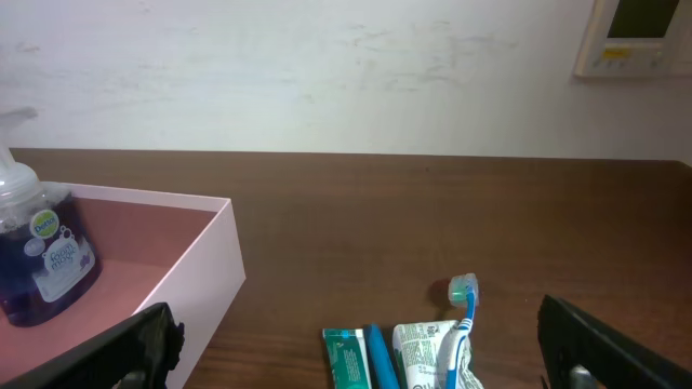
Along the camera's axes (x right, y forward, z up), how many mm is the toothpaste tube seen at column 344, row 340 from the gripper's fingertips in x, in y, and in z? Make each value positive if it lies on that axis's positive side of the fingertips.
(1, 181, -81)
